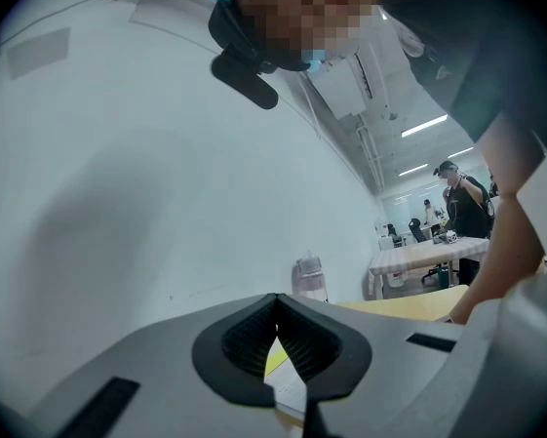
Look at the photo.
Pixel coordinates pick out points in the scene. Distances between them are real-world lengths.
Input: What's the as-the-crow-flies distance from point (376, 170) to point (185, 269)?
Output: 497.9 cm
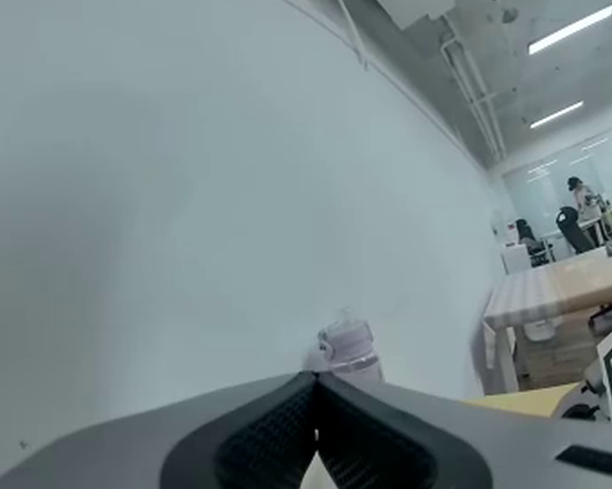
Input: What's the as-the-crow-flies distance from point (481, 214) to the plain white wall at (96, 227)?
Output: 288.9 cm
